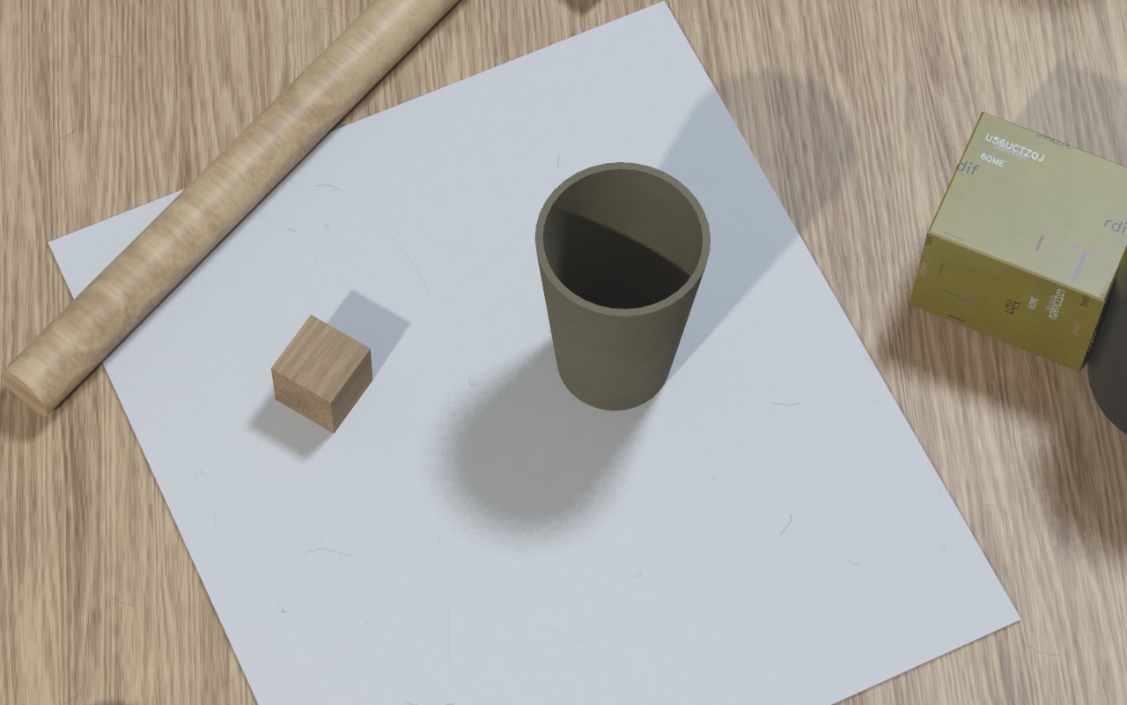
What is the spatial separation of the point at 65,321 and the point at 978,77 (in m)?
0.398

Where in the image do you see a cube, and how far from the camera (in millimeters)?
(322, 374), 1230 millimeters

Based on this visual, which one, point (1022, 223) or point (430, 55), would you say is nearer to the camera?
point (1022, 223)

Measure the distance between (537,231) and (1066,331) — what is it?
0.734 ft

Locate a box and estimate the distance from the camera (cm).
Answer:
(1026, 241), 122.6 cm

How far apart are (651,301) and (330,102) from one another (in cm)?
16.0

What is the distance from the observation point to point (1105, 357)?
123.9cm

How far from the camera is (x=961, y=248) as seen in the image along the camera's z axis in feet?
4.027

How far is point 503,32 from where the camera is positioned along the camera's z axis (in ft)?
4.391

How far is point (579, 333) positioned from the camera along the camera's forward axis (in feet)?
3.906

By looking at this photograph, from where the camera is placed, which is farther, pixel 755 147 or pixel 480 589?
pixel 755 147

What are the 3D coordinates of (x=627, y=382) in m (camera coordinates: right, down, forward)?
(0.025, 0.012, 1.228)

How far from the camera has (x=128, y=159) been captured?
1307 mm

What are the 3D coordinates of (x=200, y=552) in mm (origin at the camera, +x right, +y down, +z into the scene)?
(-142, 78, 1226)

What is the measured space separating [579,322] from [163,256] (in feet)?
0.612

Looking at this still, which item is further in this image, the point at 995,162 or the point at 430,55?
the point at 430,55

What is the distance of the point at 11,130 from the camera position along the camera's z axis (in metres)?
1.312

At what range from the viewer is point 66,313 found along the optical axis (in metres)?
1.247

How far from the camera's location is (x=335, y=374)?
1.230 meters
